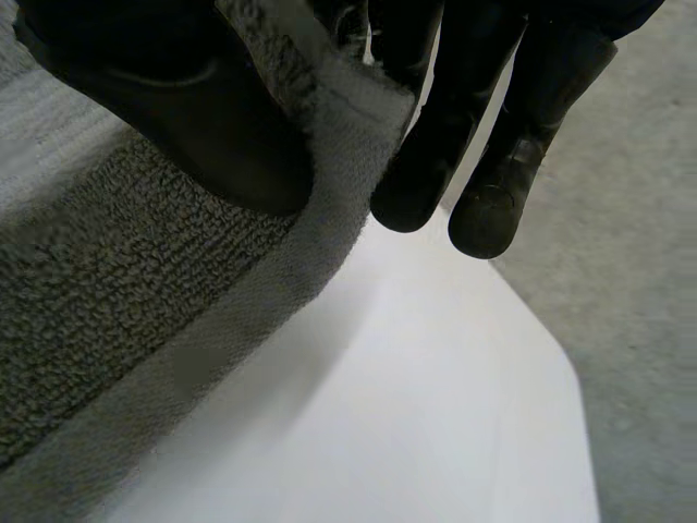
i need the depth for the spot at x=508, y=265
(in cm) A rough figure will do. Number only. 54
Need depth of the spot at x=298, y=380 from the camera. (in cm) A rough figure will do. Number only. 20
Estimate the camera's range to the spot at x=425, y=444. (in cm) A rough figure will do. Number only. 24
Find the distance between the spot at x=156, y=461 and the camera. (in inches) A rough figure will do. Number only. 6
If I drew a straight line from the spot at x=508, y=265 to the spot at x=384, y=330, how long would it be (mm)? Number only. 324
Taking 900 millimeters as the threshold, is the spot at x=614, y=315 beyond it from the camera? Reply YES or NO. NO
